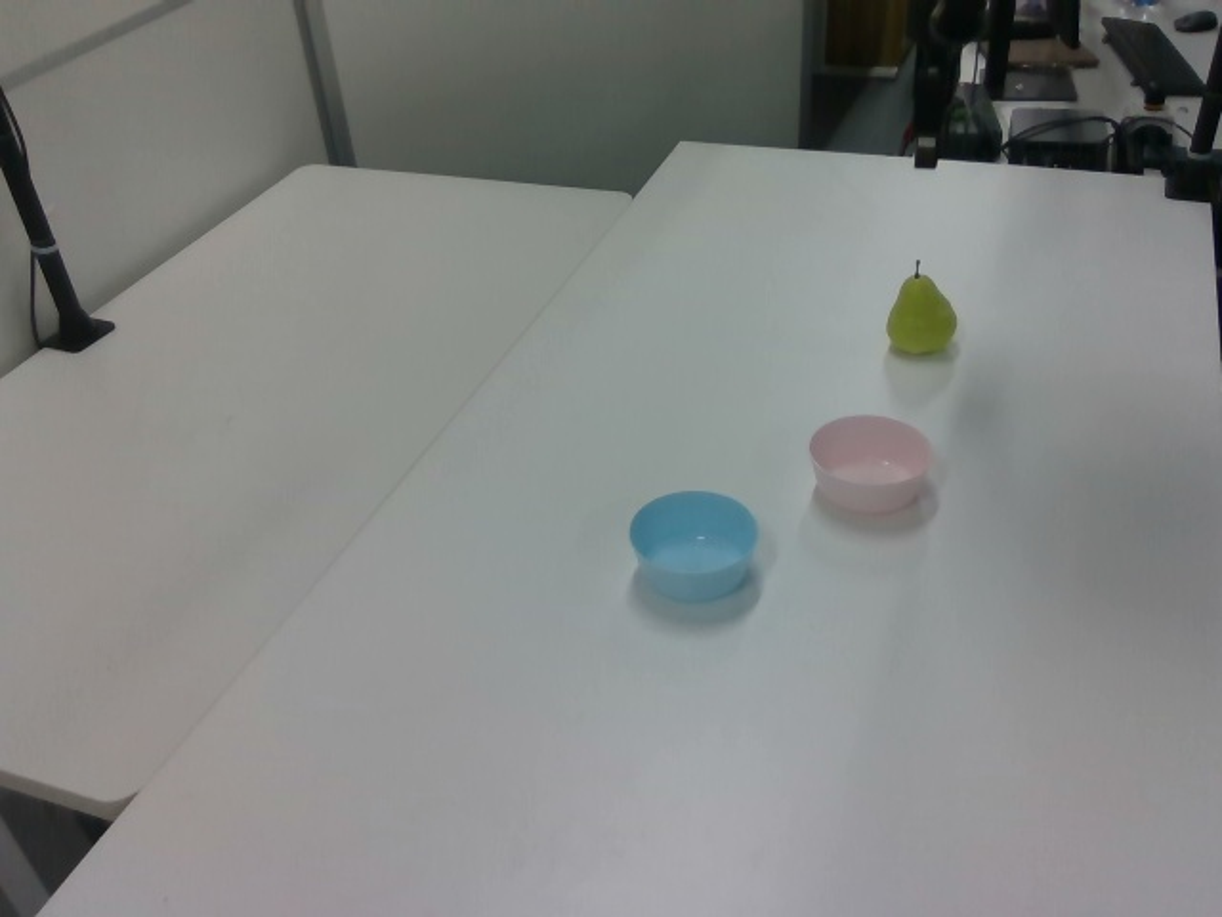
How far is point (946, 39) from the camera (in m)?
1.08
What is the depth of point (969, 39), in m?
1.09
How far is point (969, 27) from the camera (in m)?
1.08
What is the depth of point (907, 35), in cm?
110.5
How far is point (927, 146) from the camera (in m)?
1.13
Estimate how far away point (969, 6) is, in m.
1.07
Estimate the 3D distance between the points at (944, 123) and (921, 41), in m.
0.14
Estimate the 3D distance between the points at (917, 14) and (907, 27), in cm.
1.9
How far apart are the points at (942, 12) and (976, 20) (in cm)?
3.7
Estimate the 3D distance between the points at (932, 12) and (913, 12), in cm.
2.1
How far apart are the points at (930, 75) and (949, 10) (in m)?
0.06
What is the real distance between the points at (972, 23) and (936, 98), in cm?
7.5
